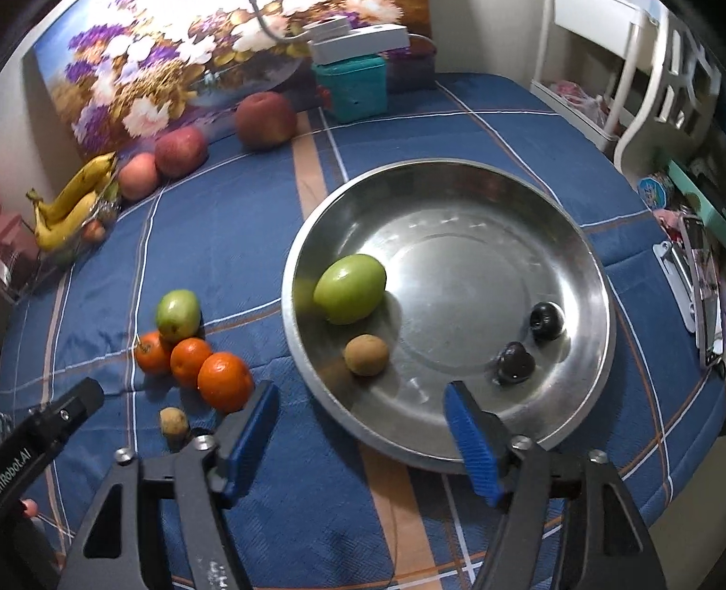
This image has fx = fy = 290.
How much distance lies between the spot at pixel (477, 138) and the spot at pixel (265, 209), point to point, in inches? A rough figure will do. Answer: 10 inches
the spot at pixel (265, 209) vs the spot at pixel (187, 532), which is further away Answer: The spot at pixel (265, 209)
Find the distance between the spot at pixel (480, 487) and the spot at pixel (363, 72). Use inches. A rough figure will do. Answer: 15 inches
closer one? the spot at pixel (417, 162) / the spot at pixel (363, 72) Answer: The spot at pixel (417, 162)
